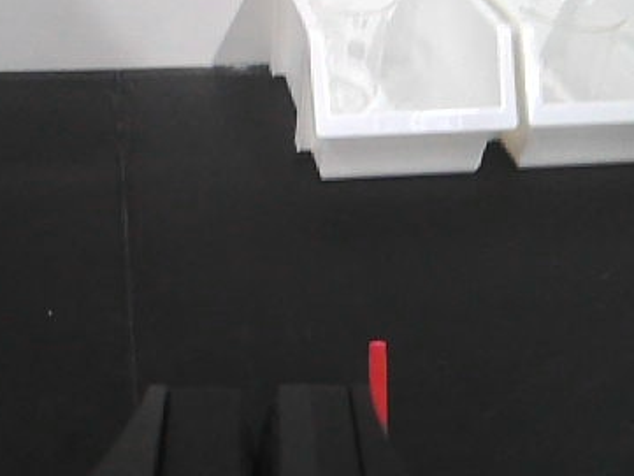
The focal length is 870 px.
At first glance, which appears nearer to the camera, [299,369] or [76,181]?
[299,369]

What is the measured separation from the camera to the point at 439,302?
1.865 feet

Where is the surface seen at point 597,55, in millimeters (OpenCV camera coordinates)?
(246, -161, 782)

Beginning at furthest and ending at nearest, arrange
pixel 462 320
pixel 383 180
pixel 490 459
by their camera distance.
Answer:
pixel 383 180 → pixel 462 320 → pixel 490 459

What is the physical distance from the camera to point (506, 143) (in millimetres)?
722

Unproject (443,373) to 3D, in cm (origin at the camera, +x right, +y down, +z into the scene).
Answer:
(7.4, 8.0, 51.9)

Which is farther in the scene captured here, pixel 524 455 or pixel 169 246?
pixel 169 246

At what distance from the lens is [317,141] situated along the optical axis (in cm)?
65.4

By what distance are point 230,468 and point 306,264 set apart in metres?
0.491

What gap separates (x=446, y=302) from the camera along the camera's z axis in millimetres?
569

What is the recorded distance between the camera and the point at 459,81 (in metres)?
0.696

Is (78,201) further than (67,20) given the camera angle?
No

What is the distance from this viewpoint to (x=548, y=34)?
826 mm

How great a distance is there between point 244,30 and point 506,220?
1.042 ft

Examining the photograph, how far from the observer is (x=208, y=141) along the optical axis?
70.4 centimetres

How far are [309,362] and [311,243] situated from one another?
11.6 cm

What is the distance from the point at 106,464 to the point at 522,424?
0.426 metres

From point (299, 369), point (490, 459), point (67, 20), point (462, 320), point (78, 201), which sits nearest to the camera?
point (490, 459)

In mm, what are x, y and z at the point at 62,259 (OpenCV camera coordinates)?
(-171, 14, 573)

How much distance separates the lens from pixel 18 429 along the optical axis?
0.457 meters

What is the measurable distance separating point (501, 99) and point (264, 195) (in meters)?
0.188

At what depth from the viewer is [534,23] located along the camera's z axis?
2.654ft

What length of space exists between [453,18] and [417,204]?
0.171 m
